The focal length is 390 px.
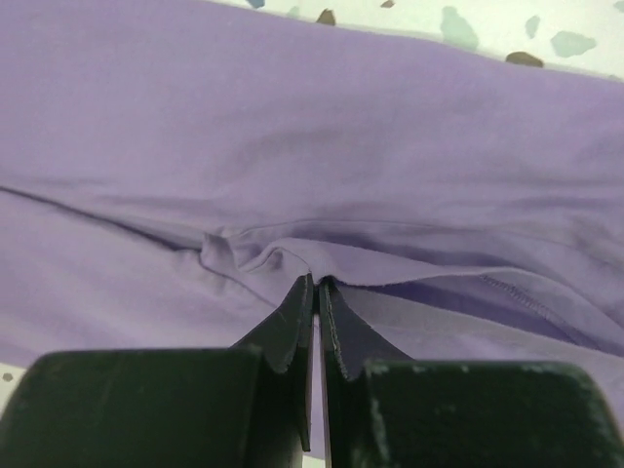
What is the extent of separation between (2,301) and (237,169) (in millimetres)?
179

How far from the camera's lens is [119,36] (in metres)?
0.19

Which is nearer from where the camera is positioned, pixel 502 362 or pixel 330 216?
pixel 502 362

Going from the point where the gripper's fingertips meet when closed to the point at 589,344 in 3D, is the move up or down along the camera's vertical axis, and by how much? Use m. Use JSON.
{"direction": "down", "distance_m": 0.034}

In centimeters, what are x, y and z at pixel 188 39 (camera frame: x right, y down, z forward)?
(-6.3, -9.6, 18.1)

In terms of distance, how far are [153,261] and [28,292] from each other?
3.66 inches

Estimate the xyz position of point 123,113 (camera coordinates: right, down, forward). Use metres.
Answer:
(-0.101, -0.065, 0.196)

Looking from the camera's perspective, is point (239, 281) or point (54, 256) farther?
point (54, 256)

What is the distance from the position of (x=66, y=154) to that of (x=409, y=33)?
0.19 m

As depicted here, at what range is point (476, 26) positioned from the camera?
16.3cm

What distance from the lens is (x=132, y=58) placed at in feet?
0.62

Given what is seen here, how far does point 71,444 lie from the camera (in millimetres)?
29

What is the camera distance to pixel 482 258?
186 mm

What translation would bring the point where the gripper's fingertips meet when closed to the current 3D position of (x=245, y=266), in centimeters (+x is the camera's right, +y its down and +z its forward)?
(-3.7, -0.4, 4.9)

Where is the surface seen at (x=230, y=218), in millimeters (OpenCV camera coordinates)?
(-46, -11, 197)

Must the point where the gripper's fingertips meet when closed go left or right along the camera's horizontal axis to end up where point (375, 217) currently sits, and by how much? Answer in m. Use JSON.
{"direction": "right", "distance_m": 0.029}

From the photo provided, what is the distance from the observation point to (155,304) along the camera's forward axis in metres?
0.22

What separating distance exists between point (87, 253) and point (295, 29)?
166 millimetres

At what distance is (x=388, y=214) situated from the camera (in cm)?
18.6

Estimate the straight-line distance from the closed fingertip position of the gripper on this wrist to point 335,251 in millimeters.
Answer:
41

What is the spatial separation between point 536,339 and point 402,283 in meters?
0.07

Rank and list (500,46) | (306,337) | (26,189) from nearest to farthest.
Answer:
(306,337), (500,46), (26,189)

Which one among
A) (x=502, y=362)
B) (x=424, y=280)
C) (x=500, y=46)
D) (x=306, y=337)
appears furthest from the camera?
(x=424, y=280)

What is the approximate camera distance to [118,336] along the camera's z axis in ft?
0.75

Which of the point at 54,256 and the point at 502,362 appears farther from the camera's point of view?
the point at 54,256

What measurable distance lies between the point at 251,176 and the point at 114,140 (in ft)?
0.25

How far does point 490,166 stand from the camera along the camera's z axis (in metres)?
0.17
